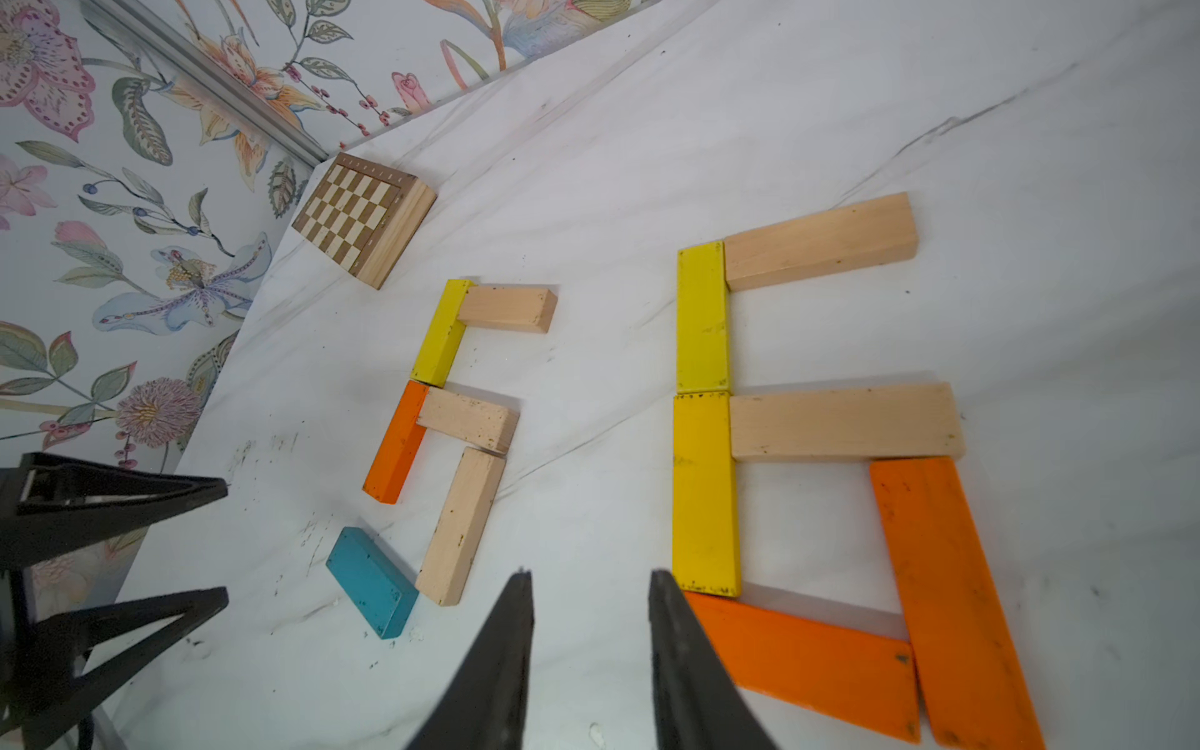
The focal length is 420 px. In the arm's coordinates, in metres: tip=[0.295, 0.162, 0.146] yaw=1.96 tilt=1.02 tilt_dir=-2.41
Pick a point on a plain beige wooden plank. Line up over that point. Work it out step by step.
Plain beige wooden plank: pixel (860, 235)
Where the gripper would land: (717, 595)
Offset right in the picture ≈ 0.093 m
Offset up in the picture ≈ 0.154 m
Picture right, in the arm's axes = (cos(yaw), sin(yaw)) = (cos(1.96), sin(1.96)) = (-0.379, 0.925)
Picture up, in the arm's axes = (-sin(yaw), cos(yaw)) = (-0.925, -0.379)
Move = offset right * picture right + offset up * picture up = 0.093 * (-0.379, 0.925) + 0.154 * (-0.925, -0.379) = (-0.178, 0.028) m
New position = tip + move = (0.295, 0.162) + (-0.178, 0.028) = (0.117, 0.190) m
Length of the move = sqrt((-0.178)^2 + 0.028^2) = 0.180 m
Lined up to begin with (within 0.02 m)? 0.180 >= 0.02, so no
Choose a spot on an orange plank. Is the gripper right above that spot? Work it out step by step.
Orange plank: pixel (972, 683)
Where the gripper would land: (717, 595)
Offset right in the picture ≈ 0.083 m
Offset up in the picture ≈ -0.023 m
Picture right, in the arm's axes = (cos(yaw), sin(yaw)) = (cos(1.96), sin(1.96)) = (-0.379, 0.925)
Picture up, in the arm's axes = (-sin(yaw), cos(yaw)) = (-0.925, -0.379)
Move = offset right * picture right + offset up * picture up = 0.083 * (-0.379, 0.925) + (-0.023) * (-0.925, -0.379) = (-0.010, 0.085) m
New position = tip + move = (0.295, 0.162) + (-0.010, 0.085) = (0.285, 0.247) m
Length of the move = sqrt((-0.010)^2 + 0.085^2) = 0.086 m
Lined up (within 0.02 m)? 0.086 >= 0.02, so no
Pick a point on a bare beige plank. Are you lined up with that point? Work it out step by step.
Bare beige plank: pixel (447, 560)
Where the gripper would land: (717, 595)
Offset right in the picture ≈ -0.169 m
Offset up in the picture ≈ 0.017 m
Picture right, in the arm's axes = (cos(yaw), sin(yaw)) = (cos(1.96), sin(1.96)) = (-0.379, 0.925)
Picture up, in the arm's axes = (-sin(yaw), cos(yaw)) = (-0.925, -0.379)
Move = offset right * picture right + offset up * picture up = -0.169 * (-0.379, 0.925) + 0.017 * (-0.925, -0.379) = (0.048, -0.163) m
New position = tip + move = (0.295, 0.162) + (0.048, -0.163) = (0.343, -0.001) m
Length of the move = sqrt(0.048^2 + (-0.163)^2) = 0.170 m
Lined up (within 0.02 m)? 0.170 >= 0.02, so no
